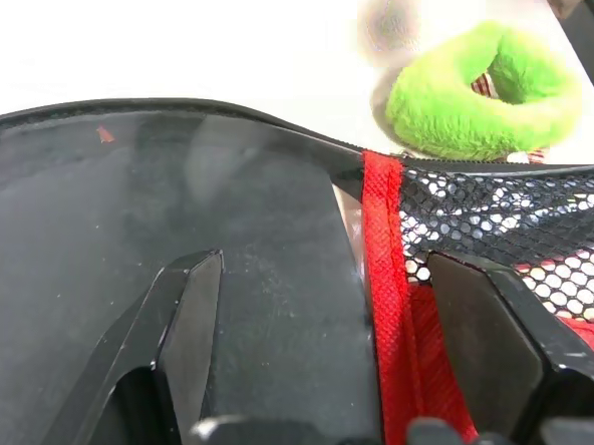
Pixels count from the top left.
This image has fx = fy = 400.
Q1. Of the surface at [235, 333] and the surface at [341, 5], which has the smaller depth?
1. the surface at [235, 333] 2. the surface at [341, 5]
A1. 1. the surface at [235, 333]

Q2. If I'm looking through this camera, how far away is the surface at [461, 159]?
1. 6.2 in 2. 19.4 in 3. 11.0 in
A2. 1. 6.2 in

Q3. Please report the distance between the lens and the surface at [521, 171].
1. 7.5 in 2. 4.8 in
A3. 2. 4.8 in

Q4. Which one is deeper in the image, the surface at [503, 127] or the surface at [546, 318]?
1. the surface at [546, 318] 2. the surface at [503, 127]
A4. 2. the surface at [503, 127]

